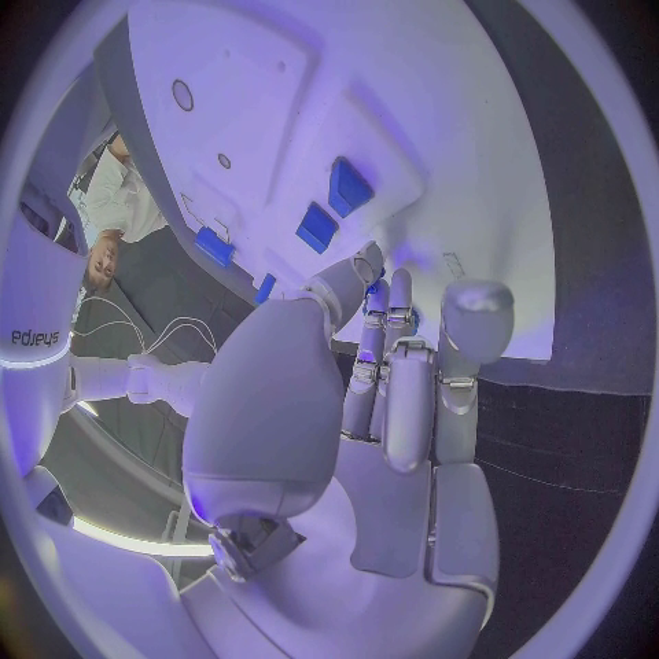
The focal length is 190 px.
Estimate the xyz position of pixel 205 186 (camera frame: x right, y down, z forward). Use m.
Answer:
(-0.134, -0.121, 0.148)

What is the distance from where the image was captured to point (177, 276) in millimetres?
1130

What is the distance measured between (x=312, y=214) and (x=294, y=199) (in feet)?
0.074

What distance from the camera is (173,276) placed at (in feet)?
3.652

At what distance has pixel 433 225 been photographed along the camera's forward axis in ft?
0.291

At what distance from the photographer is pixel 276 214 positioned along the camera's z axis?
0.145m

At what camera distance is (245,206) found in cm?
15.6

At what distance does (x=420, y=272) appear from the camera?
0.121m

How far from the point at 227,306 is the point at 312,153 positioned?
56.04 inches

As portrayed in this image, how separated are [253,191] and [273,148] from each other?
1.98 inches

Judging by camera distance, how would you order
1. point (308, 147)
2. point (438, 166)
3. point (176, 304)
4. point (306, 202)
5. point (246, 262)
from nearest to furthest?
1. point (438, 166)
2. point (308, 147)
3. point (306, 202)
4. point (246, 262)
5. point (176, 304)

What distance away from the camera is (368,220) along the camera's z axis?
10.1 cm

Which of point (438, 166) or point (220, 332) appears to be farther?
point (220, 332)

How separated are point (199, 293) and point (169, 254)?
409 millimetres

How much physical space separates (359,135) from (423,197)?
0.040m

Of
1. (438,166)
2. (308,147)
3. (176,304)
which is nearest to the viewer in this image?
(438,166)

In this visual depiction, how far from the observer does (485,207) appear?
6.3cm

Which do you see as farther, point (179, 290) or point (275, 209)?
point (179, 290)

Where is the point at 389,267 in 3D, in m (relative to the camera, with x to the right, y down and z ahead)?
(0.042, -0.038, 0.133)

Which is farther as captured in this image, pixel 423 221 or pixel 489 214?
pixel 423 221

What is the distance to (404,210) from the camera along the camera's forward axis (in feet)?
0.300

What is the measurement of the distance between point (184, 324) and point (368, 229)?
143.7 cm

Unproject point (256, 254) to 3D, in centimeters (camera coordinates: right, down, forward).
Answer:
(-10.8, -8.6, 24.4)
